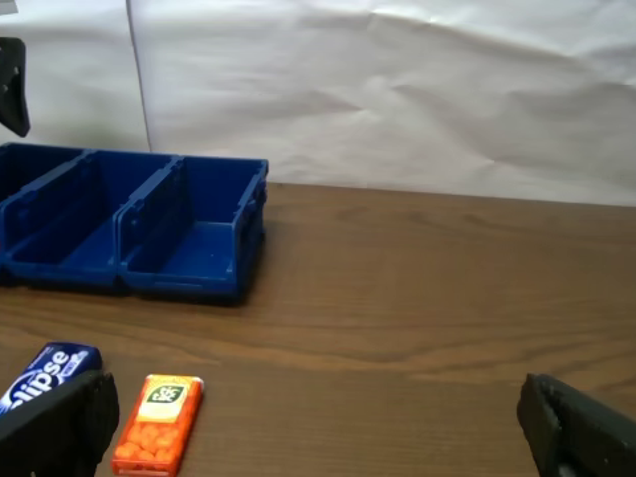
Operator: Could you estimate how far the blue pack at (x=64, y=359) is from the gripper's fingertips in each direction? Please give signed x, y, z in mm, where the axes are x right, y down, z forward.
Robot: [-172, 47, 187]
